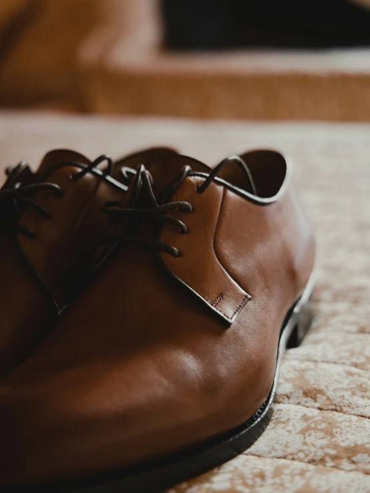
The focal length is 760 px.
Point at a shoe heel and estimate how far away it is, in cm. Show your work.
Pixel: (301, 323)
Edge pixels: (293, 347), (311, 294)
Span in pixels = sqrt((311 - 293)^2 + (347 - 294)^2) = 56 px
Actual span: about 3.9 cm
Distance = focal length * actual span / span in pixels = 760 * 3.9 / 56 = 52.9 cm
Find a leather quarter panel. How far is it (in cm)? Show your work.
Pixel: (202, 252)
Edge pixels: (183, 182), (228, 322)
Span in pixels = sqrt((228 - 183)^2 + (322 - 182)^2) = 147 px
Actual span: about 8.8 cm
Distance = focal length * actual span / span in pixels = 760 * 8.8 / 147 = 45.5 cm
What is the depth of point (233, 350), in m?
0.429
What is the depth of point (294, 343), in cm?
52.3
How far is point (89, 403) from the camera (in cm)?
38.3
